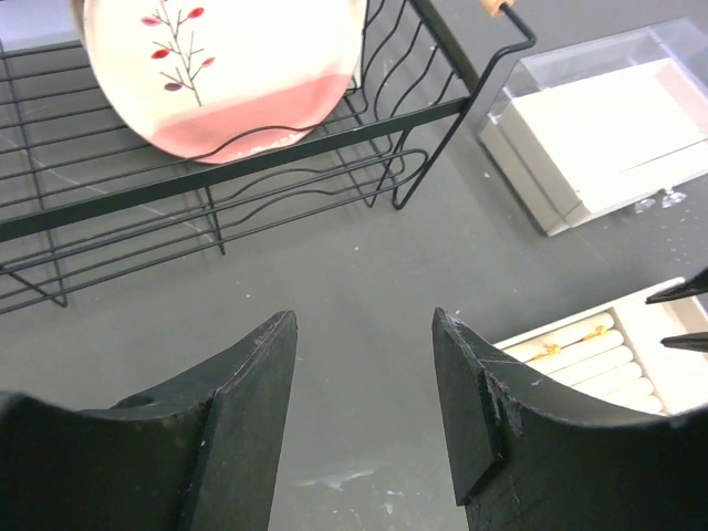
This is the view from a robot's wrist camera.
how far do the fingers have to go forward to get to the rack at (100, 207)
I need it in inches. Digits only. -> 3.1
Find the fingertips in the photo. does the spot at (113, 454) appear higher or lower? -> lower
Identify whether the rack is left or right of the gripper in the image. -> left
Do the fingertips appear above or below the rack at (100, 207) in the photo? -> below
